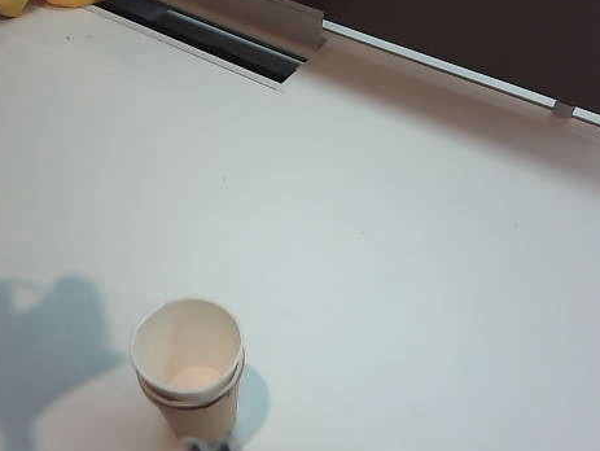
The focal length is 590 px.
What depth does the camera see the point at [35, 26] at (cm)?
85 cm from the camera.
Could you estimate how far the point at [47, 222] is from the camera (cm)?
Maybe 61 cm.
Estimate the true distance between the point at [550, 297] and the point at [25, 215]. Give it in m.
Just about 0.53 m.
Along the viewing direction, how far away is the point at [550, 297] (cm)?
Somewhere near 57 cm.
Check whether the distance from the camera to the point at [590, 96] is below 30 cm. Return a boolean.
false
